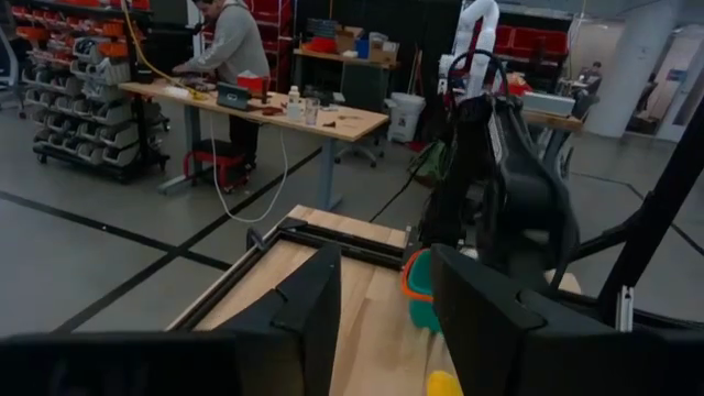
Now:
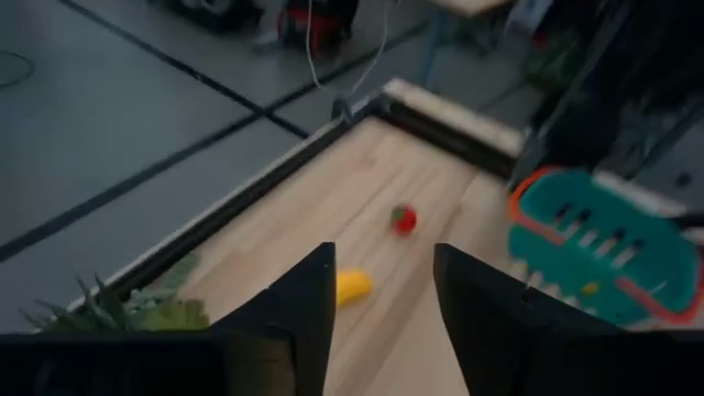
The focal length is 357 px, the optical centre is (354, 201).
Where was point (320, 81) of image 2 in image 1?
[232, 212]
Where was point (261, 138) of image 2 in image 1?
[178, 276]
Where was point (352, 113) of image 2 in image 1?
[263, 240]
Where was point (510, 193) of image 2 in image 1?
[402, 277]
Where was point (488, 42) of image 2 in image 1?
[376, 154]
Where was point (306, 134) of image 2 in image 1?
[226, 266]
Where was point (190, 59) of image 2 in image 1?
[93, 212]
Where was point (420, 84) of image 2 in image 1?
[322, 202]
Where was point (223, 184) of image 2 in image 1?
hidden
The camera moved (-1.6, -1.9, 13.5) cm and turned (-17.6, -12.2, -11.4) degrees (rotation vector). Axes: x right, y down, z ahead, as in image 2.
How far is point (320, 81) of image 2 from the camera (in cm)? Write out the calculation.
Match in image 1: (232, 212)
Lens distortion: small
With the camera's turn undone = (232, 212) rotated by (17.6, 12.2, 11.4) degrees = (320, 85)
Parallax in y = 85 − 81 = 4 px, too small to triangulate
Depth by eye ≈ 256.1 cm
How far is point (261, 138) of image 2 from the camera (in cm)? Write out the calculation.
Match in image 1: (178, 276)
Lens distortion: small
With the camera's turn undone = (178, 276) rotated by (17.6, 12.2, 11.4) degrees = (265, 138)
Parallax in x = 265 − 261 = 4 px, too small to triangulate
Depth by eye ≈ 200.2 cm
